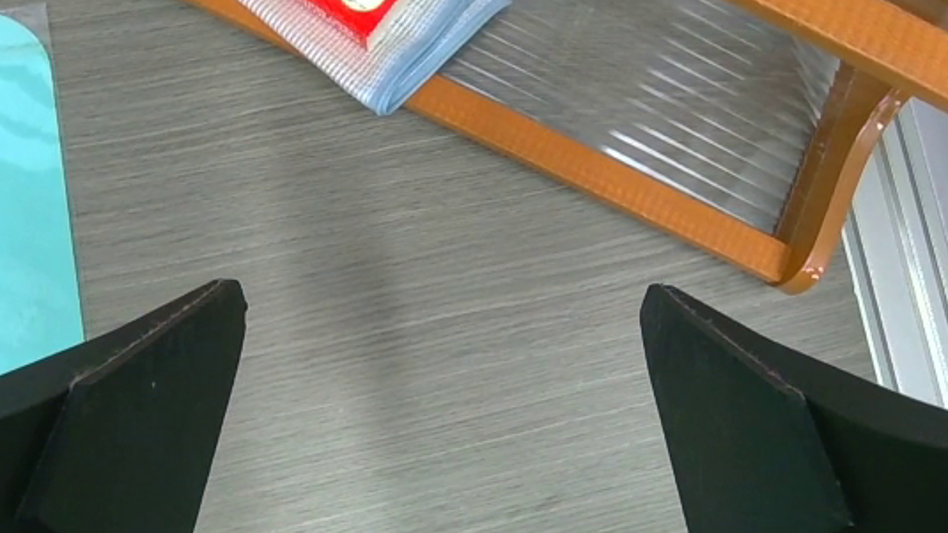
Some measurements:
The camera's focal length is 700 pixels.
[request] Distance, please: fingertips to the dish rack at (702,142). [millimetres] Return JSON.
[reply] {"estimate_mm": 265}
